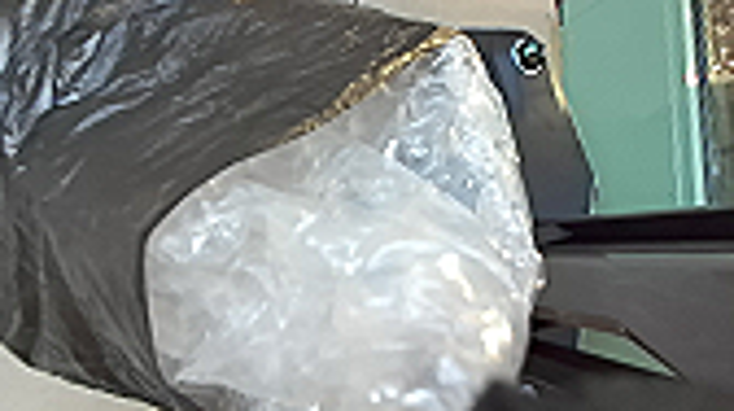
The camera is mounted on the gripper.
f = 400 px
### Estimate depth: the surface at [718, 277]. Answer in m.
0.150 meters

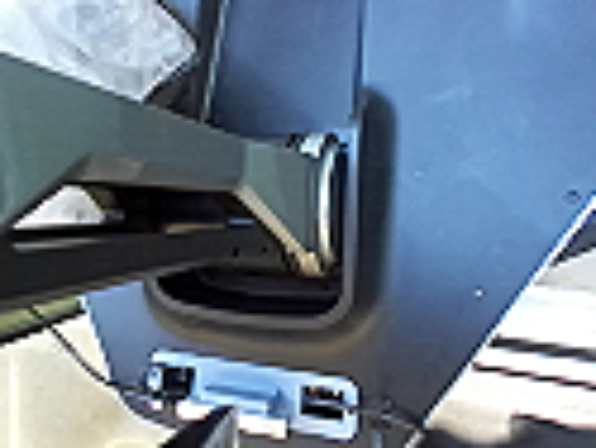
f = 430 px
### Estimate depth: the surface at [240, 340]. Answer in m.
0.442 meters

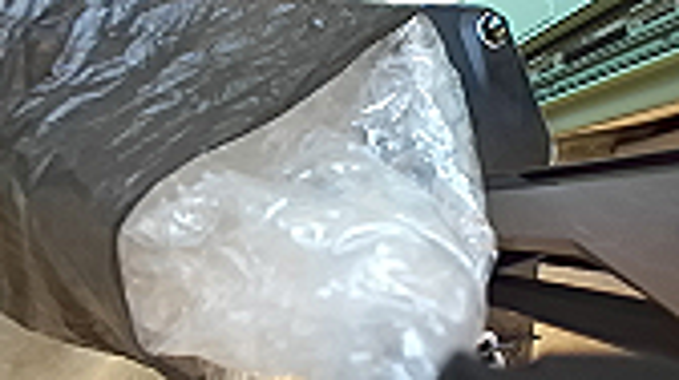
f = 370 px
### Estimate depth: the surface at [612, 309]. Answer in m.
0.167 meters

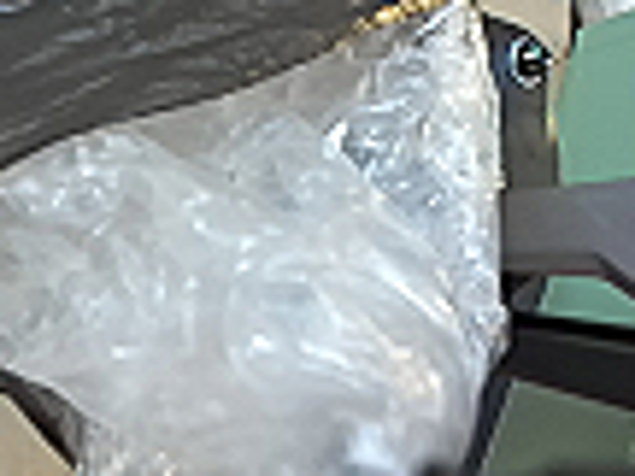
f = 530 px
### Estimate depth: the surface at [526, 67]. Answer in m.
0.617 meters

